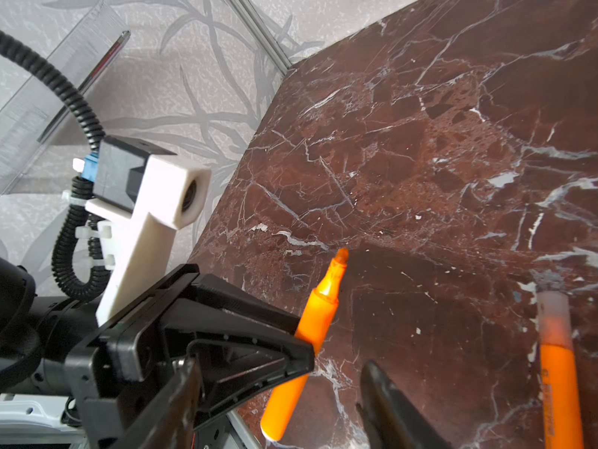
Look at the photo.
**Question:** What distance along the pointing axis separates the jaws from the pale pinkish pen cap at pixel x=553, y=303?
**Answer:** 7.1 cm along the approach axis.

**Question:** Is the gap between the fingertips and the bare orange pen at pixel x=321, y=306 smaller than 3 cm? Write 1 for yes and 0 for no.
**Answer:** 0

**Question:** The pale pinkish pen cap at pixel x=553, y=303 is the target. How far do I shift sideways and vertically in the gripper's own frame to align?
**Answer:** Move 19.5 cm right and 3.6 cm down.

